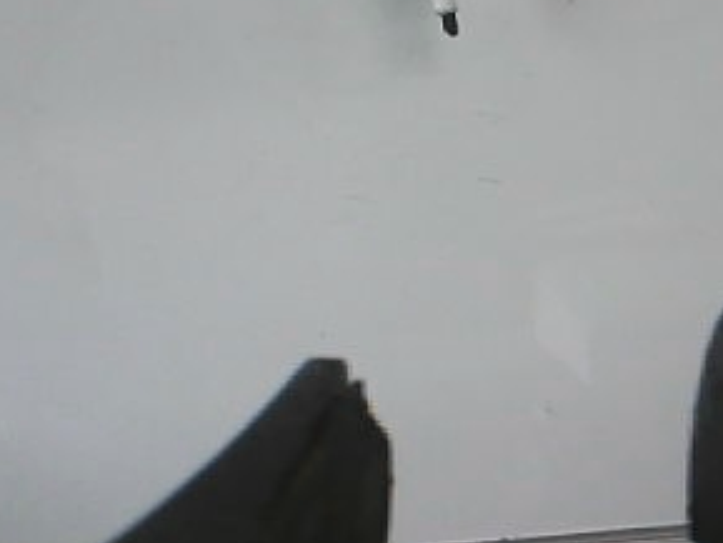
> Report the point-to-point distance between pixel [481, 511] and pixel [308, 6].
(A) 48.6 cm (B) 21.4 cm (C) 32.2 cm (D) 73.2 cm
B
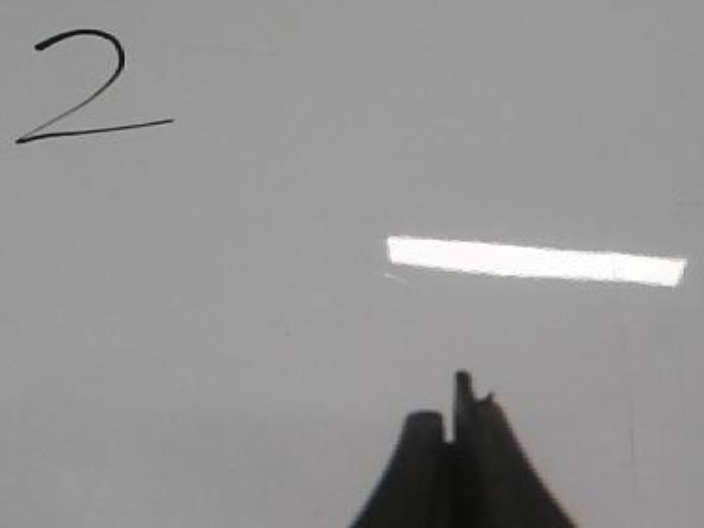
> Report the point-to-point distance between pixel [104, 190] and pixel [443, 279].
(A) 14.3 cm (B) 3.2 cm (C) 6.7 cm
A
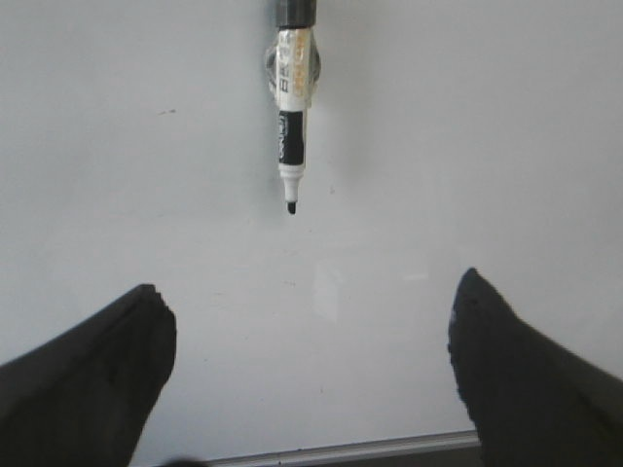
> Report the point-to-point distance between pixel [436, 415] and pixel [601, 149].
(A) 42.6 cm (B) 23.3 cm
B
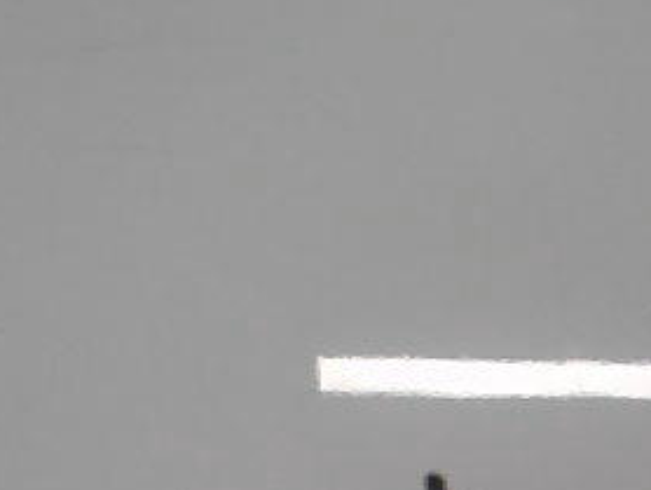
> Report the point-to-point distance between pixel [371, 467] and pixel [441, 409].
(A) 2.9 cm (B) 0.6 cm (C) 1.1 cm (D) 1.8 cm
A
